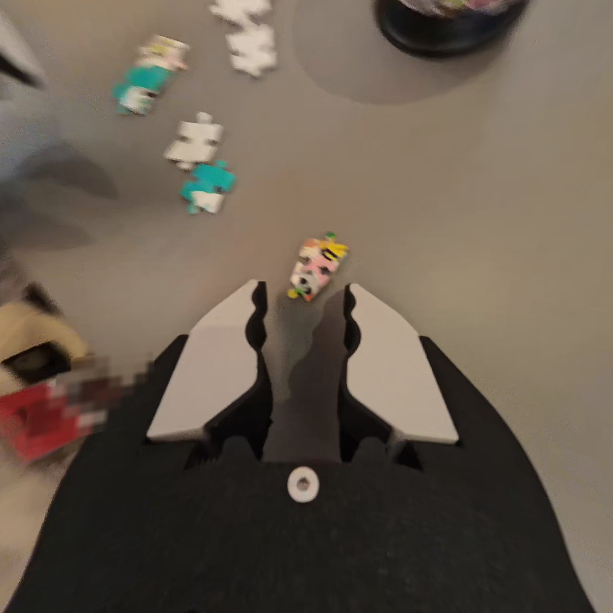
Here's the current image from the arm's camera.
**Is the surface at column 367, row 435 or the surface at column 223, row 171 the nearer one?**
The surface at column 367, row 435

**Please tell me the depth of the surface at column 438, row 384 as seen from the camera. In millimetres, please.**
74 millimeters

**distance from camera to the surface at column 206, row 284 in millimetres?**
164 millimeters

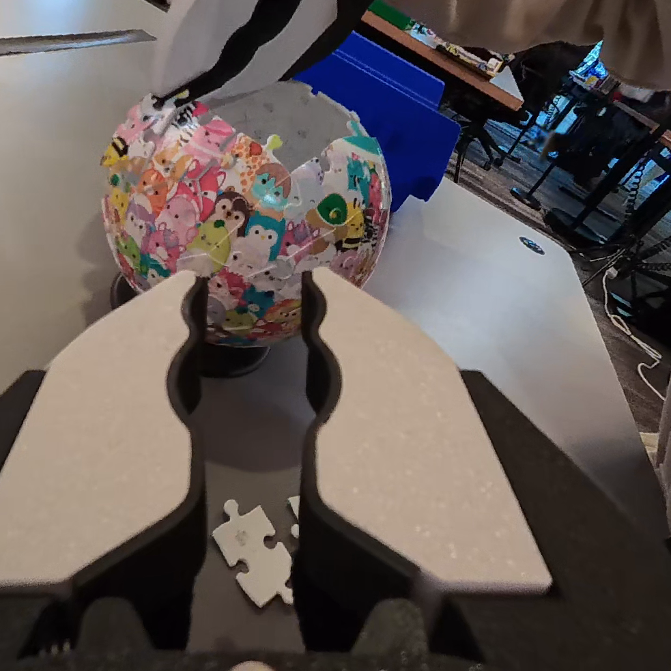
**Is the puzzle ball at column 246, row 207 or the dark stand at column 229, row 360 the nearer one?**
The puzzle ball

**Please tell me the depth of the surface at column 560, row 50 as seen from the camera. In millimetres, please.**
3781 millimeters

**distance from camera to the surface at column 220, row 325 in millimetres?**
221 millimeters

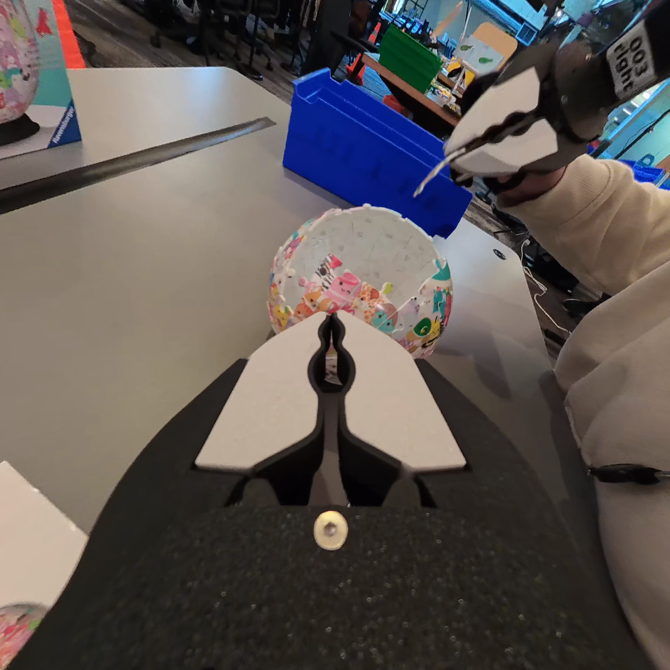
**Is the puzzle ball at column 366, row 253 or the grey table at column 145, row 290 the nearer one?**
The puzzle ball

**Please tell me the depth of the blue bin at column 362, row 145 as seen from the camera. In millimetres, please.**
380 millimeters

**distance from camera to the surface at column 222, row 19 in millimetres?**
2536 millimeters

